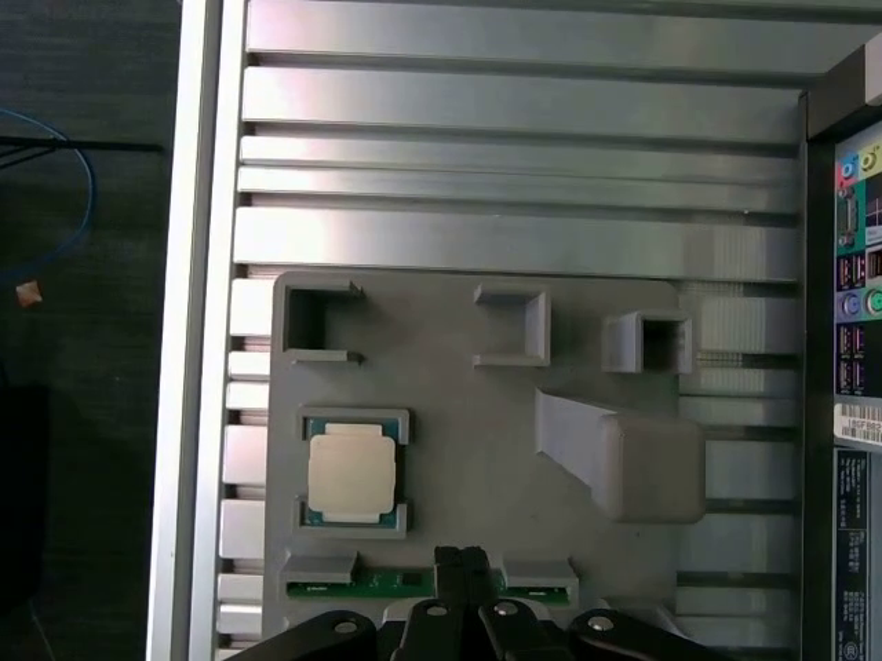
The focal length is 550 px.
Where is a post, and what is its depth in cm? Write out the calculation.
Position in the image: (627, 462)
Edge pixels: (607, 515), (628, 412)
Size in pixels = sqrt((628 - 607)^2 + (515 - 412)^2) = 105 px
Physical size: about 2.9 cm
Distance = focal length * physical size / size in pixels = 550 * 2.9 / 105 = 15.2 cm
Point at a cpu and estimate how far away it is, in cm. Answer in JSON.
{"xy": [352, 473], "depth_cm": 27.1}
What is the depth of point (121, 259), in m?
1.157
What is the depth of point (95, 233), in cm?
116.0
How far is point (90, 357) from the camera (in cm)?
114.5
